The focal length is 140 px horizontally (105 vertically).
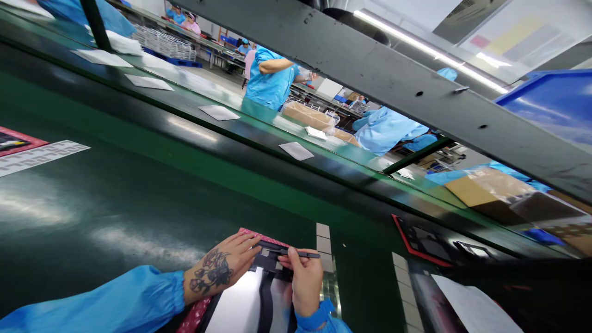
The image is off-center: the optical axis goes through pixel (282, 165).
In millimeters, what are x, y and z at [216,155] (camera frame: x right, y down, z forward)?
(-244, -50, 534)

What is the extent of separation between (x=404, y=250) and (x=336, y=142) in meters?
0.967

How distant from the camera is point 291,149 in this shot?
768 mm

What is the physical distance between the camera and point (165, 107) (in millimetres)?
647

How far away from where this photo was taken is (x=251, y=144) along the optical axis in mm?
715

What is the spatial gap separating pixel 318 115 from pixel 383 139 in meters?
0.774

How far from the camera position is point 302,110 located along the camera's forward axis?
1.585m

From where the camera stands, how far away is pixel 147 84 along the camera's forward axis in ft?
2.504

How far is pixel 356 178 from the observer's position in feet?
3.470

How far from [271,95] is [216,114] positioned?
2.236 feet

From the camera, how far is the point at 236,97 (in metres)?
1.434

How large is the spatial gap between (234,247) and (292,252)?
0.412ft

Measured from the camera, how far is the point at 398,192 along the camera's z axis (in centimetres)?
112.3

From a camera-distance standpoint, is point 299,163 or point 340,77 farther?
point 299,163

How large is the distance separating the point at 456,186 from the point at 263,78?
254.3 cm

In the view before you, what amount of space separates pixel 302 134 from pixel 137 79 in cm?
100.8

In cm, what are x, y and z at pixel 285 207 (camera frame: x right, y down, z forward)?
(1.2, 17.7, 45.5)

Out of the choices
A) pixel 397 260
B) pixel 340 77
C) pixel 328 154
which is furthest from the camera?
pixel 328 154

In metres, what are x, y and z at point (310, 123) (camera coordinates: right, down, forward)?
(0.258, -0.499, 1.294)

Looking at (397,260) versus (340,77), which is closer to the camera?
(340,77)

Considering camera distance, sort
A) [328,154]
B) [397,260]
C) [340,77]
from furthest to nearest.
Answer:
[328,154], [397,260], [340,77]

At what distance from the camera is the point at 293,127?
115.1 centimetres
